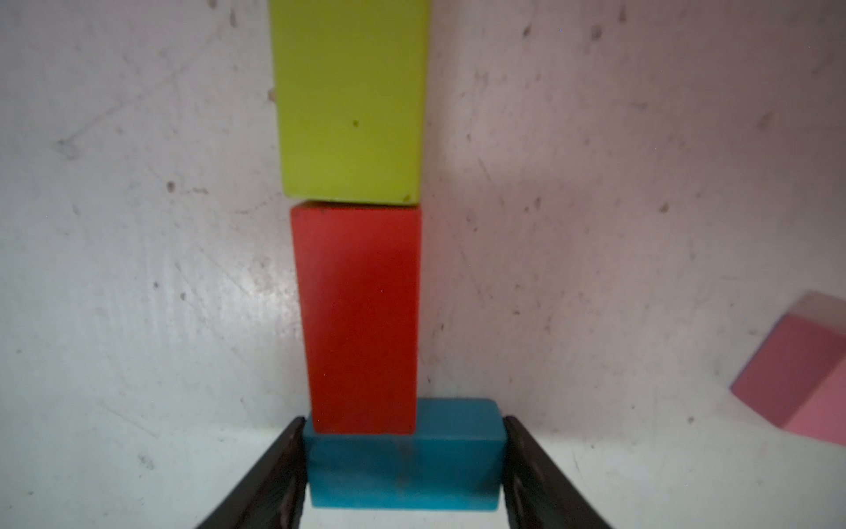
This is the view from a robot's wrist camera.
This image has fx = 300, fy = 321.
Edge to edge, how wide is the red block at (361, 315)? roughly 3.0 centimeters
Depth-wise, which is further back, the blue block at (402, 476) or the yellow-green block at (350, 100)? the blue block
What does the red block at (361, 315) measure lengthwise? roughly 6.1 centimeters
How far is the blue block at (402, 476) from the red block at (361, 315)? roughly 5.0 centimeters
